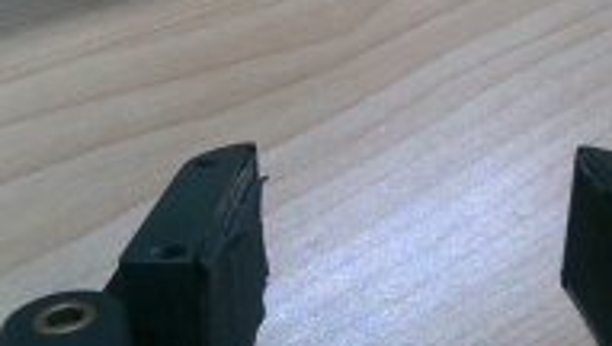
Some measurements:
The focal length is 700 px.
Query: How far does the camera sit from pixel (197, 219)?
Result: Around 86 millimetres.
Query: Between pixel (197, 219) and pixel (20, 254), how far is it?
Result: Just about 66 millimetres.
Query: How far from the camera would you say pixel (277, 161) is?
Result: Approximately 156 millimetres.
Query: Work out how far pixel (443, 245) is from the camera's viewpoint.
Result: Pixel (443, 245) sits about 148 millimetres away.
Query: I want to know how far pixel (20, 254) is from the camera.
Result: 137 millimetres, roughly.
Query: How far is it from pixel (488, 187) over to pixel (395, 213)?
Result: Around 24 millimetres.
